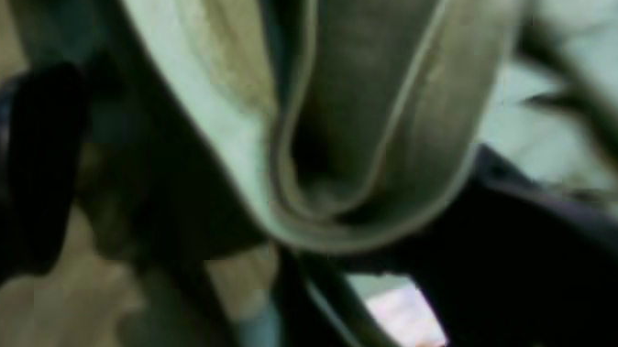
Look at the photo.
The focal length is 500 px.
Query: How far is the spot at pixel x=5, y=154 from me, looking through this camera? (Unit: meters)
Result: The camera is 0.07 m from the spot at pixel x=5, y=154.
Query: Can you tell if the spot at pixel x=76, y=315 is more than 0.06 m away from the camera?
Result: Yes
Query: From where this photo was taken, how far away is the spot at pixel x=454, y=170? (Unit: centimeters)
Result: I'd say 8 cm.
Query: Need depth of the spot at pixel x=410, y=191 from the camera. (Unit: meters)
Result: It's about 0.08 m away.
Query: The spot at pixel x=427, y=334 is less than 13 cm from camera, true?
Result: No
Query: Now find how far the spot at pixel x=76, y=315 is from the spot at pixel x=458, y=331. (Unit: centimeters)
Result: Looks like 11 cm.
